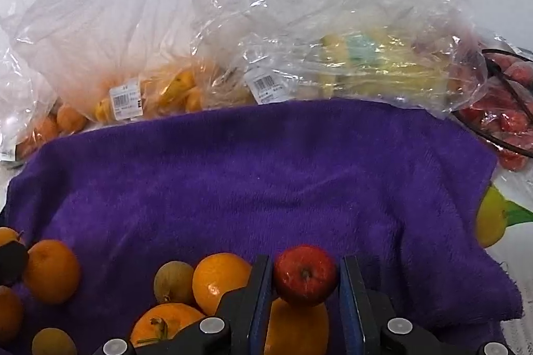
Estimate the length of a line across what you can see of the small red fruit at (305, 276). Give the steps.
Physical span ≈ 2.2 cm
Opposite edges: (305, 245), (305, 305)
Span in the image = 305 − 245 = 60 px
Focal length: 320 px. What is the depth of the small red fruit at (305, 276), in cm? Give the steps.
Distance from the camera = focal length × physical span / span in the image = 320 × 2.2 / 60 = 11.7 cm
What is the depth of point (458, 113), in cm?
20.5
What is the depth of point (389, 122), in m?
0.205
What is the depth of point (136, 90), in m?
0.285
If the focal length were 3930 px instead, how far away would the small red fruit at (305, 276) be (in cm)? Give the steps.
Distance from the camera = focal length × physical span / span in the image = 3930 × 2.2 / 60 = 144.1 cm
